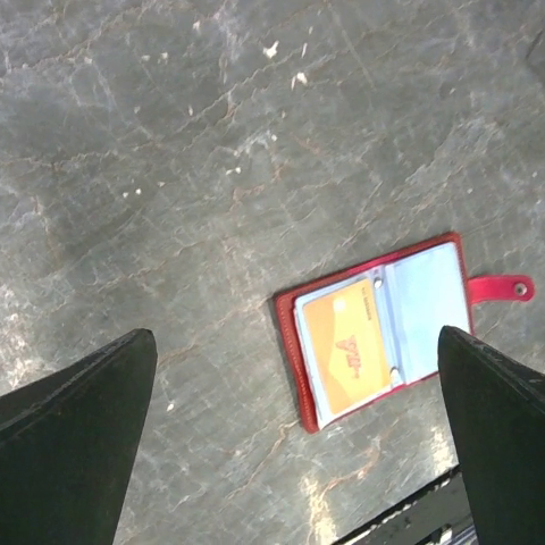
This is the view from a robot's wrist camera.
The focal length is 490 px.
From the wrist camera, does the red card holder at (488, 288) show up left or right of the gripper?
Right
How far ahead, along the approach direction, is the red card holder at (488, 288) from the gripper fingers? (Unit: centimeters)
Approximately 16.0 centimeters
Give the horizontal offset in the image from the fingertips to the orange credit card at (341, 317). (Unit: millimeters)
Right 30 millimeters
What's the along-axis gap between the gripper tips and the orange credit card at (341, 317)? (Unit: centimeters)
Approximately 11.0 centimeters
